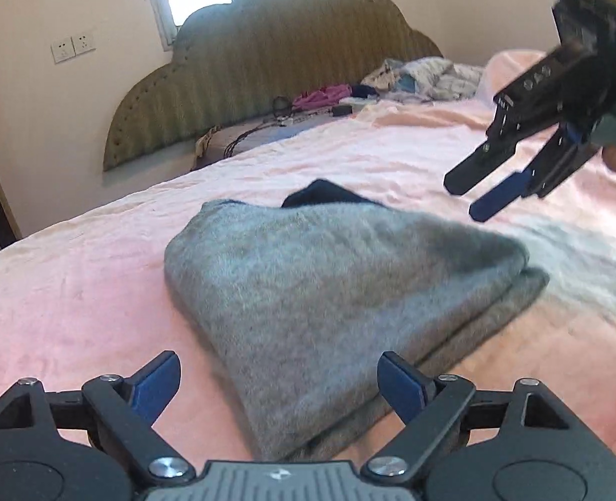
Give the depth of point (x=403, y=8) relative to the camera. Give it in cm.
about 188.2 centimeters

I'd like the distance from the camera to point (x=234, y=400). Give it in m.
about 0.203 meters

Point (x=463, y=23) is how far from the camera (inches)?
about 74.9 inches

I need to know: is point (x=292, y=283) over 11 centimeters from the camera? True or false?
true

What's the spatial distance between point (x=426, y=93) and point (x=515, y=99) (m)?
about 1.265 meters

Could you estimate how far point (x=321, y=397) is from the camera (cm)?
about 16.9 centimeters

